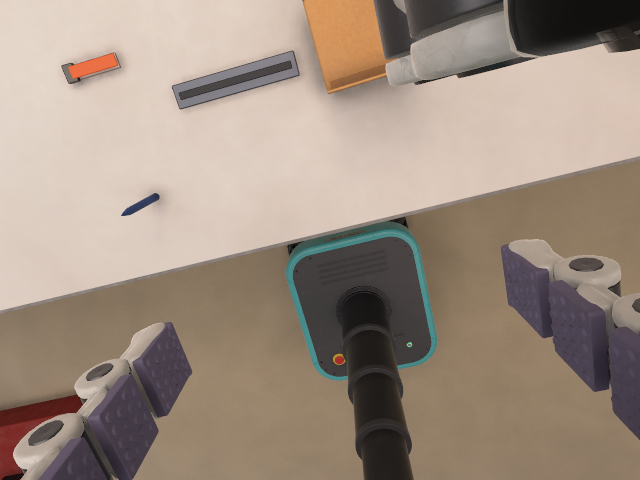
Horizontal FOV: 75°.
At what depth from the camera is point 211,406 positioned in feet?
6.337

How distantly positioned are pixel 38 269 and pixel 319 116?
0.699 meters

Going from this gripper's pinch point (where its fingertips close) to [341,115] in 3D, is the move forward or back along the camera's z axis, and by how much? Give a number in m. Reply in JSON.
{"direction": "forward", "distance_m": 0.647}

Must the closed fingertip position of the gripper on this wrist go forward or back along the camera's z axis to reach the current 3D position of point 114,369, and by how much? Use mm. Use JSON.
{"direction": "back", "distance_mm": 23}

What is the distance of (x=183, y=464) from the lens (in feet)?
6.720

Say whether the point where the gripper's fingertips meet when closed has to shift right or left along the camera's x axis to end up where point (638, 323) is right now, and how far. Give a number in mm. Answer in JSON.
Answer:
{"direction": "right", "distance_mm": 59}

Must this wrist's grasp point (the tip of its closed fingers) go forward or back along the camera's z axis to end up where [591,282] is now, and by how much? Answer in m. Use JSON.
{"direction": "back", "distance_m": 0.043}

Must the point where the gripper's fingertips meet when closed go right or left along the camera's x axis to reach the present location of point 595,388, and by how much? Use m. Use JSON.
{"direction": "right", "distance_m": 0.059}

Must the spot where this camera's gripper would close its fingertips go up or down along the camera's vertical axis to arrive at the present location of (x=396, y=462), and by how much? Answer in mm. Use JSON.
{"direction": "down", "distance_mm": 404}

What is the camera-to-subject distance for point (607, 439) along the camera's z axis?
1927 mm

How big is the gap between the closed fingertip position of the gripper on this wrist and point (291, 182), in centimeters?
70.8

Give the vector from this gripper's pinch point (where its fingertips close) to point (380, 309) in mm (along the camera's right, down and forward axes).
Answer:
(191, 201, 1208)

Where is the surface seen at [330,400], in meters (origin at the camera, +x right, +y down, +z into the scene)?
(0.048, 0.734, 1.902)

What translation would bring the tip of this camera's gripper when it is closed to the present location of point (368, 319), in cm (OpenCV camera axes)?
(14.2, 21.6, 111.8)

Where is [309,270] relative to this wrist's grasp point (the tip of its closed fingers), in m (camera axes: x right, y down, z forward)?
(-0.042, 0.080, 1.294)

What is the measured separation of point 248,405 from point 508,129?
5.397ft

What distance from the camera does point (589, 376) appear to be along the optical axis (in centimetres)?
9.9

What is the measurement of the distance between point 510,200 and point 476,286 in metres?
0.370

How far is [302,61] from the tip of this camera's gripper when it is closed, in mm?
714

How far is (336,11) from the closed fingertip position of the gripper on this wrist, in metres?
0.611
